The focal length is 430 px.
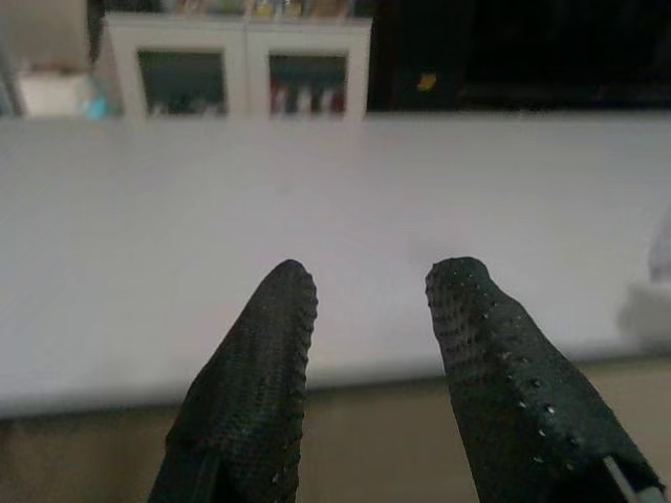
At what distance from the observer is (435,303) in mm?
94

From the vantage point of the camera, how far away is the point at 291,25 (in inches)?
42.93

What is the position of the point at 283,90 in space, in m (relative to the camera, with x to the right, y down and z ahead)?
(-0.153, -0.441, 1.169)

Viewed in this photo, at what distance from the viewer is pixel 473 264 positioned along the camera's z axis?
0.304 ft

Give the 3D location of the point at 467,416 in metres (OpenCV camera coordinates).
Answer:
(0.022, 0.028, 0.072)

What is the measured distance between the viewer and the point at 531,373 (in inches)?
2.47

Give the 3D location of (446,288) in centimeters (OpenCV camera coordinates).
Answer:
(2.2, 0.8, 8.9)

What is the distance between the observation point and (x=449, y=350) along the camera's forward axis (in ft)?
0.273

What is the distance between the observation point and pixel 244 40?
108.2 centimetres

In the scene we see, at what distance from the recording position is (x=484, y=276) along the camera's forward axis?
0.289 ft

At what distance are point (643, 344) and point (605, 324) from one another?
2.5cm

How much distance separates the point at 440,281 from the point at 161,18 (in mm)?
1180

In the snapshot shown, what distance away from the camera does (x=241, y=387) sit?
6.2 centimetres

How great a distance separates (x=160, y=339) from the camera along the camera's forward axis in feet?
0.855
